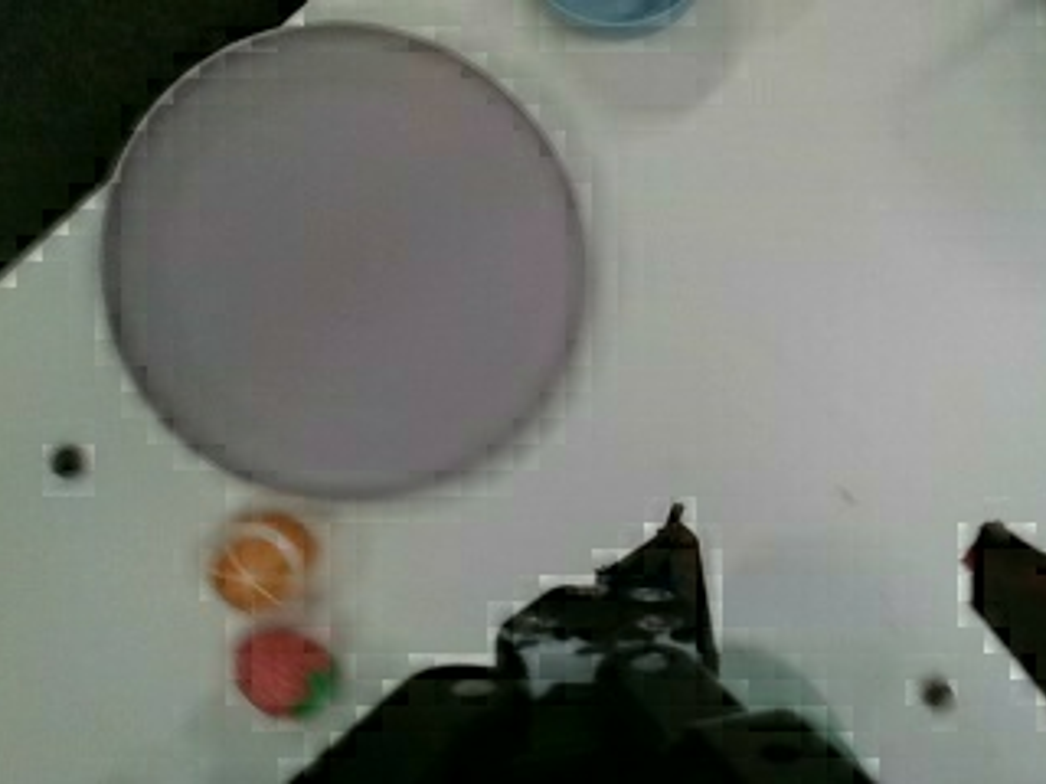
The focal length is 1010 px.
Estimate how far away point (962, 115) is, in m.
0.556
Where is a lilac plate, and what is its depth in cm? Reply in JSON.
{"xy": [344, 256], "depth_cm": 53.8}
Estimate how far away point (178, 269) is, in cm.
53.7
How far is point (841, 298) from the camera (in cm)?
55.2
